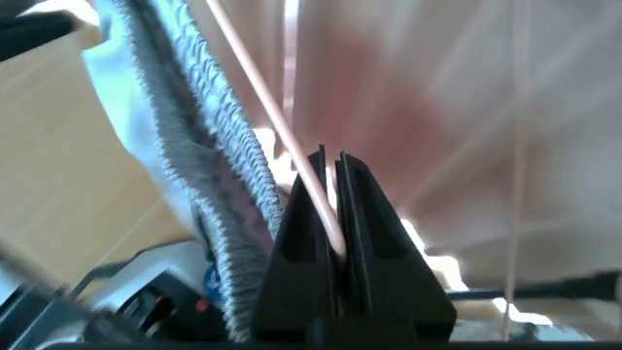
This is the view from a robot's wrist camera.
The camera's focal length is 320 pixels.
**Do you think the point at 175,324 or the point at 103,262 is closer to the camera?**
The point at 175,324

**Find out if the point at 85,216 is farther than 600 mm from the camera
Reply YES or NO.**
YES

**Give me the depth of the point at 33,171. A rough figure will do.**
Approx. 1149 mm

